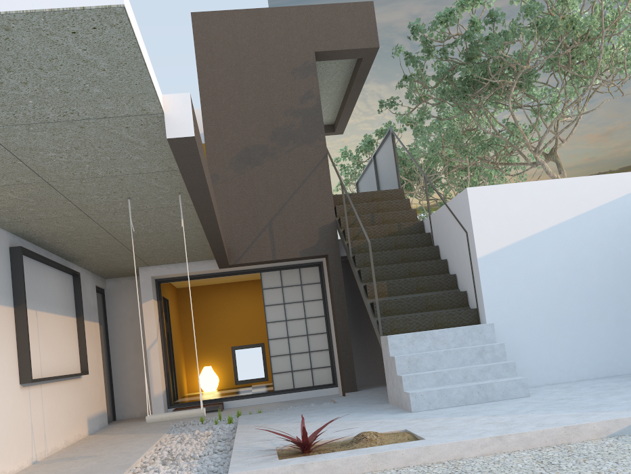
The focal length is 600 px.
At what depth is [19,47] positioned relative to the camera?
2.58 metres

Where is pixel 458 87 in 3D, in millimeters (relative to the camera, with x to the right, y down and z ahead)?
(2076, -2147, 8936)

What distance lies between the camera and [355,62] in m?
10.1

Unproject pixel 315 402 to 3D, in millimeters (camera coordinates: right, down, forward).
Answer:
(-4, 2262, 8031)

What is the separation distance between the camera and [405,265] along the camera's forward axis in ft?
24.4

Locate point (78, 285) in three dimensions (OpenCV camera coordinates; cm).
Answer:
(-298, 61, 743)

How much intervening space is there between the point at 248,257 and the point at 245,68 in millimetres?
2778

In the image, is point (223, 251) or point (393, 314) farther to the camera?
point (223, 251)

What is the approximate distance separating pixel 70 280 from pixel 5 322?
2130mm

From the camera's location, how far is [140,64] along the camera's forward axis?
9.39 feet

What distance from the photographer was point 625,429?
395 cm

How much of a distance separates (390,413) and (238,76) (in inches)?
219

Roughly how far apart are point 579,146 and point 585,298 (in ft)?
48.2

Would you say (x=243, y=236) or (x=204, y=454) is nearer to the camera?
(x=204, y=454)

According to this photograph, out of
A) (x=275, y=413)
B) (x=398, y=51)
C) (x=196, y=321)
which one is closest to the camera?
(x=275, y=413)

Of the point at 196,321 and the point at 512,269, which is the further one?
the point at 196,321

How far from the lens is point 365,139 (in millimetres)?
15173

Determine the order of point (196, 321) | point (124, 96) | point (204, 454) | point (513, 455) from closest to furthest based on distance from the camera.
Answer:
1. point (124, 96)
2. point (513, 455)
3. point (204, 454)
4. point (196, 321)

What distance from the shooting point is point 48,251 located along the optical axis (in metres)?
6.70

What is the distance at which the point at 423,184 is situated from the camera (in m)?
16.0

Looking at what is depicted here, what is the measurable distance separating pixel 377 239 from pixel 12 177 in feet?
15.8

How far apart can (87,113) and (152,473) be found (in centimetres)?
259

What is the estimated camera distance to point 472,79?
8926mm
